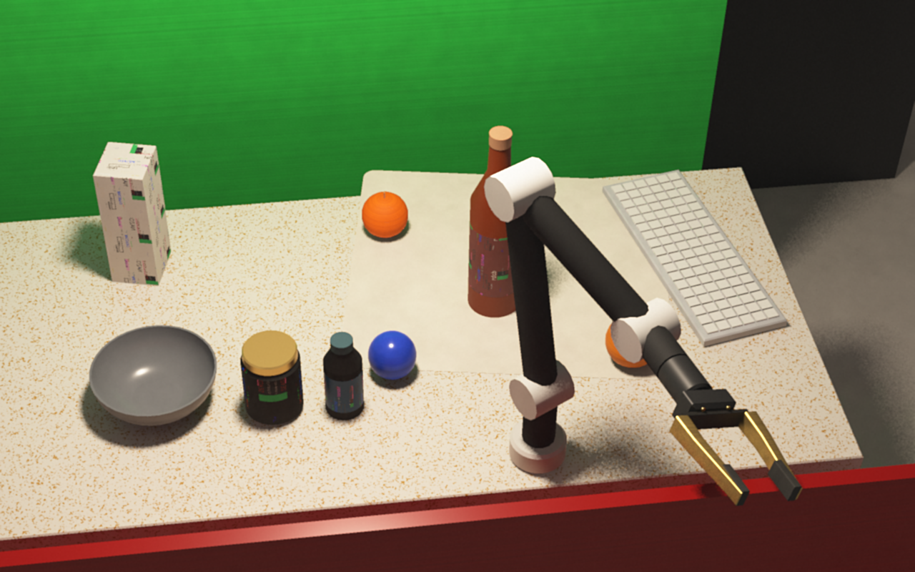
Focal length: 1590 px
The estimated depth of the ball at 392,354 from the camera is 2.13 metres.
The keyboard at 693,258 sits 2.34 metres from the camera.
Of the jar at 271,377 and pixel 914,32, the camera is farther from pixel 914,32.
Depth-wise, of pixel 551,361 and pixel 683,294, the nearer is pixel 551,361.
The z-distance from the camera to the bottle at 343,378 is 2.07 metres.
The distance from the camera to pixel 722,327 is 2.24 metres.
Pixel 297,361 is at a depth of 2.07 metres.
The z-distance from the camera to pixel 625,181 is 2.47 metres.
